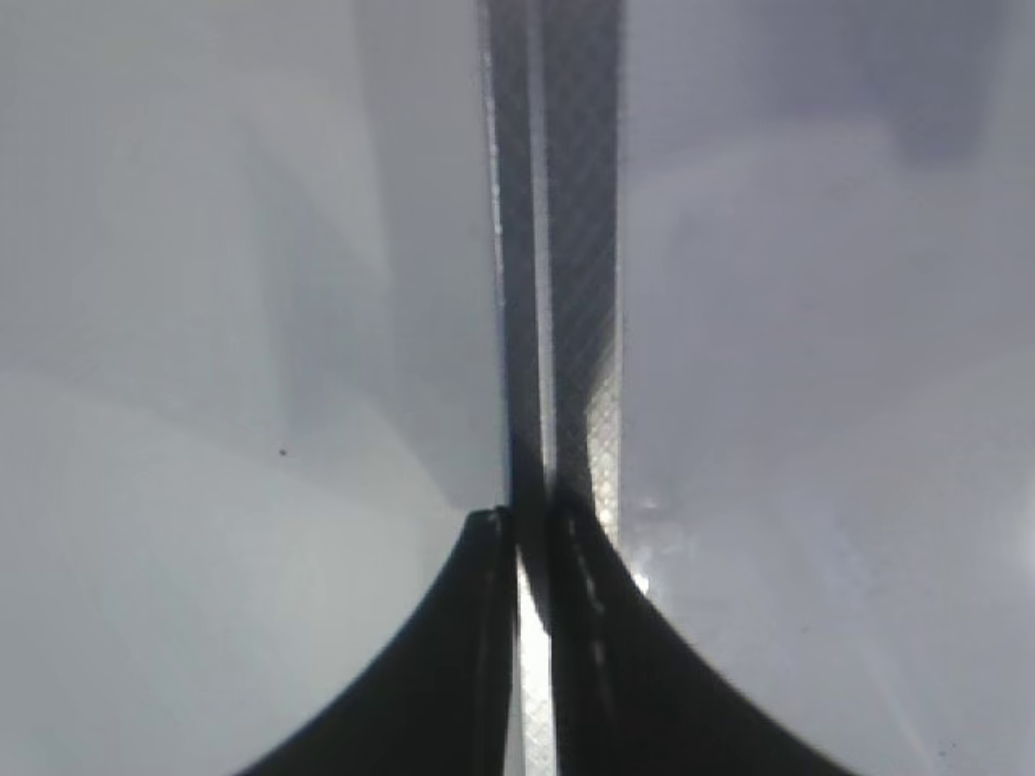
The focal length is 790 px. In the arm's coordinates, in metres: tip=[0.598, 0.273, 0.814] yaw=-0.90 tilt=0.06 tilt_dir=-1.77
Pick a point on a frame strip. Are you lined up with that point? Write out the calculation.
Frame strip: at (565, 244)
Spot straight below the gripper: (533, 564)
Offset right in the image ~ 0.005 m
Offset up in the image ~ 0.052 m
Image right, in the arm's axes = (cos(yaw), sin(yaw)) = (cos(-0.90), sin(-0.90)) = (0.622, -0.783)
Image up, in the arm's axes = (-sin(yaw), cos(yaw)) = (0.783, 0.622)
Move = offset right * image right + offset up * image up = 0.005 * (0.622, -0.783) + 0.052 * (0.783, 0.622) = (0.044, 0.028) m
New position = tip + move = (0.598, 0.273) + (0.044, 0.028) = (0.642, 0.301) m
Length of the move = sqrt(0.044**2 + 0.028**2) = 0.052 m
Lined up (within 0.02 m)? 0.052 >= 0.02, so no
